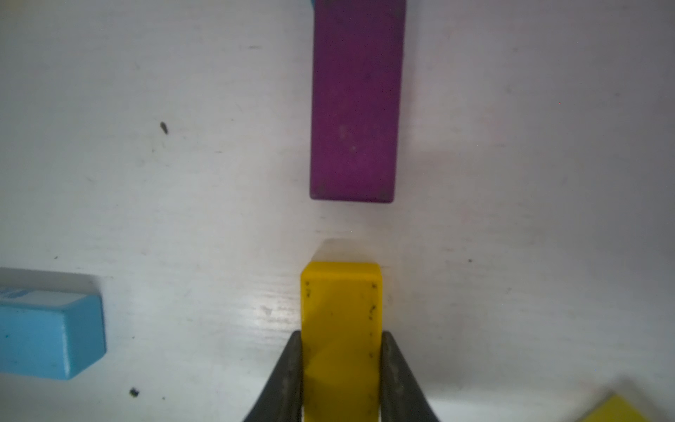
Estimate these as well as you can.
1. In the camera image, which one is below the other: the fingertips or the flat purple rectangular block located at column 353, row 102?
the fingertips
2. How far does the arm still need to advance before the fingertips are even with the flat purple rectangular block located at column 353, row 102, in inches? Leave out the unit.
0.8
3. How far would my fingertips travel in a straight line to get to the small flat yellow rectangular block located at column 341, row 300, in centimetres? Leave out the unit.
2.7
